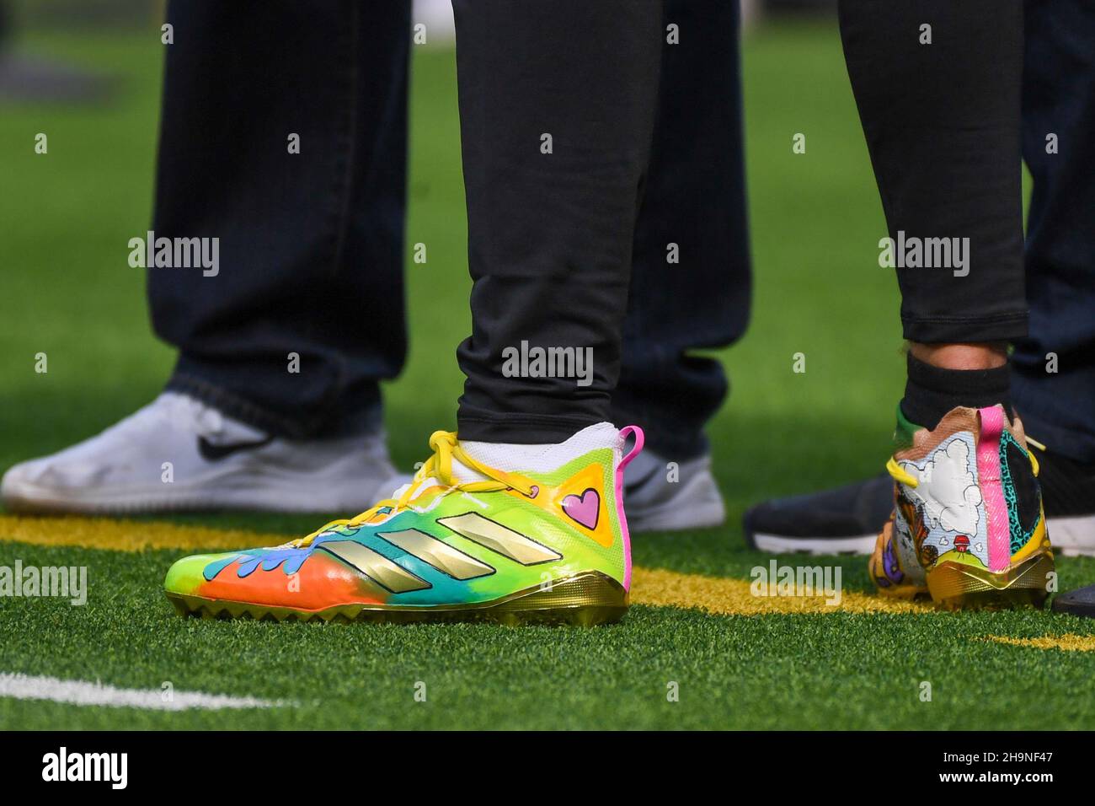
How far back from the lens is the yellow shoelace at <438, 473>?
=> 166.9cm
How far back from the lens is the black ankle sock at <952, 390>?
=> 168.4cm
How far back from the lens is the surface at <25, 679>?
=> 147.7cm
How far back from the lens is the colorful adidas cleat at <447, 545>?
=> 163.7cm
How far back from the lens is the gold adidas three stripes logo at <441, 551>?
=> 163.7cm
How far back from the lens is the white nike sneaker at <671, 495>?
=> 217.3cm
